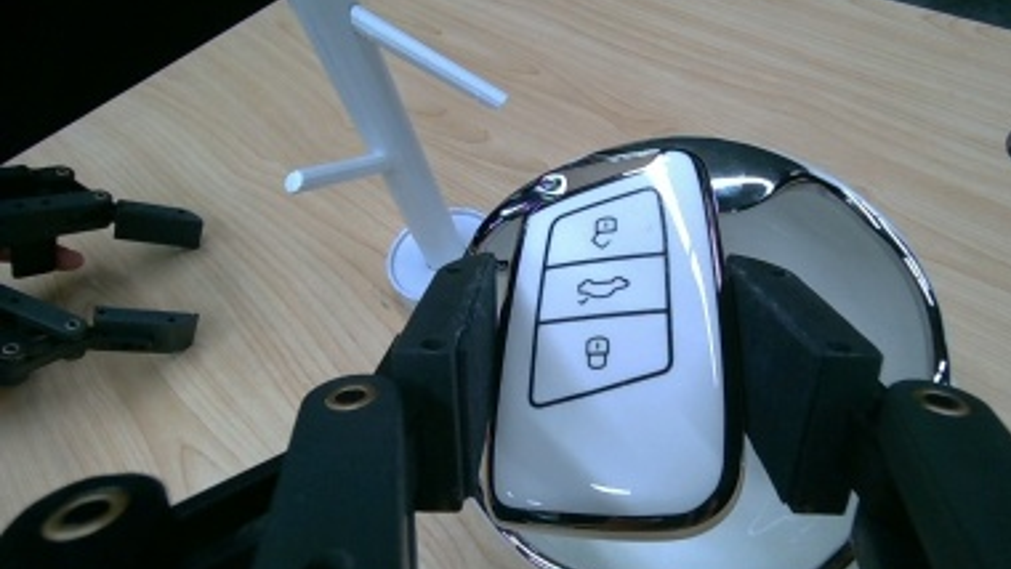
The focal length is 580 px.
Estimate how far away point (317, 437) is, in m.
0.063
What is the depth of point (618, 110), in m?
0.341
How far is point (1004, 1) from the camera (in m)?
1.274
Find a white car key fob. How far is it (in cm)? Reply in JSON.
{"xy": [615, 432], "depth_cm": 9.0}
